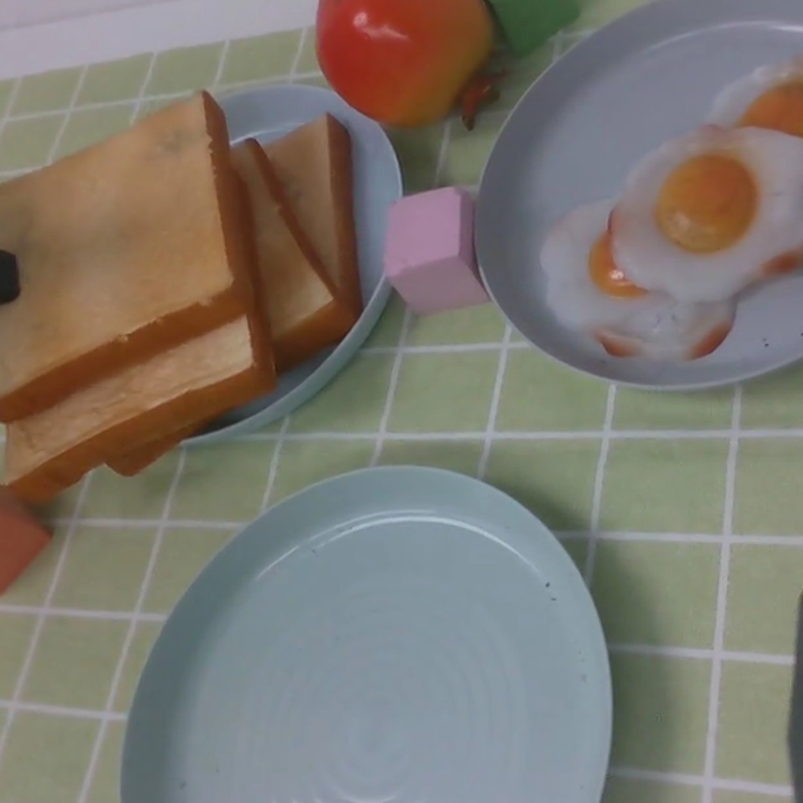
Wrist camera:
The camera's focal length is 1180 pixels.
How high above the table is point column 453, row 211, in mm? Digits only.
34
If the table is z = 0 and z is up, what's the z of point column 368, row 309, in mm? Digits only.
19
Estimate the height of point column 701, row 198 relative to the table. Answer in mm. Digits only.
22
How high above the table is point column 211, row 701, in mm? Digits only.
0
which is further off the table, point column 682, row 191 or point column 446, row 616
point column 682, row 191
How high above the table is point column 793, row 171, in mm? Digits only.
21
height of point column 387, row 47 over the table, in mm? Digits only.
62
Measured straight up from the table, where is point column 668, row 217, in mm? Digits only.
21
